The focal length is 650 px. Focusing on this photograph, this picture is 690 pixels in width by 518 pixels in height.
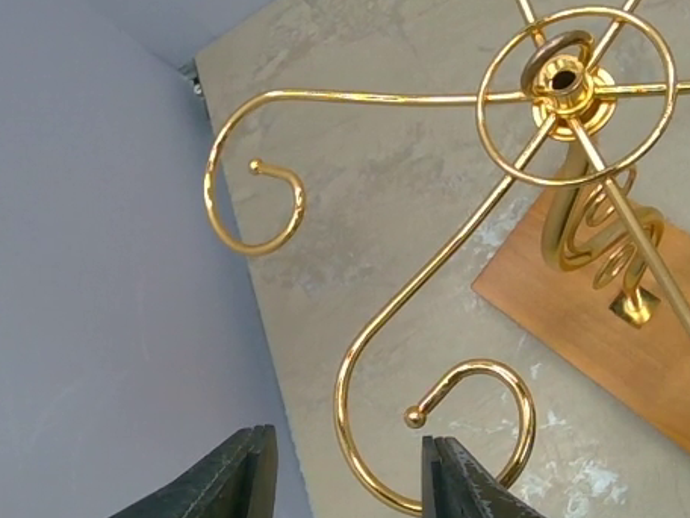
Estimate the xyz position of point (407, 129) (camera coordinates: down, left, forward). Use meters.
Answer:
(-0.114, -0.056, 0.582)

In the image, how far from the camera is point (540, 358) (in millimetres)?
481

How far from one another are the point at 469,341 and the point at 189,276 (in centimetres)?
25.6

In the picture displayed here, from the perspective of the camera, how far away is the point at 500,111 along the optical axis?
1.789 feet

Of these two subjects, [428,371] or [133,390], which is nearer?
[133,390]

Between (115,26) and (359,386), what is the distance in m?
0.44

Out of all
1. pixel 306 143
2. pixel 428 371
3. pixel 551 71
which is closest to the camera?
pixel 551 71

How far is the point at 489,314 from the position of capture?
19.97 inches

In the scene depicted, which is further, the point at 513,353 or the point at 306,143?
the point at 306,143

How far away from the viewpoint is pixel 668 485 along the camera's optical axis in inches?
16.56

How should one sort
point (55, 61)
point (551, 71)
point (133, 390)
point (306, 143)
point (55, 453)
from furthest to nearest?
point (306, 143), point (55, 61), point (133, 390), point (55, 453), point (551, 71)

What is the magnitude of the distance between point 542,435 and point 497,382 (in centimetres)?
5.2

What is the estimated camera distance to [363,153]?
0.60 m

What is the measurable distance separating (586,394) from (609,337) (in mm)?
48

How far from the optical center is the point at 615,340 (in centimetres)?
44.0

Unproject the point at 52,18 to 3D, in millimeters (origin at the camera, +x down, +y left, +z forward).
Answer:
(-210, 257, 591)

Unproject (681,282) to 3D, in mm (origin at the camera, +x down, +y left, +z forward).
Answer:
(16, -229, 429)

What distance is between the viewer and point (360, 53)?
2.054 ft

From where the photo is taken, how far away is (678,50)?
1.601 ft

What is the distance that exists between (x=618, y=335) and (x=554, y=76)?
12.09 inches

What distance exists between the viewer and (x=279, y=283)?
1.990 ft

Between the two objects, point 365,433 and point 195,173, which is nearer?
point 365,433

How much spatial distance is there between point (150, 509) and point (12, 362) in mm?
364
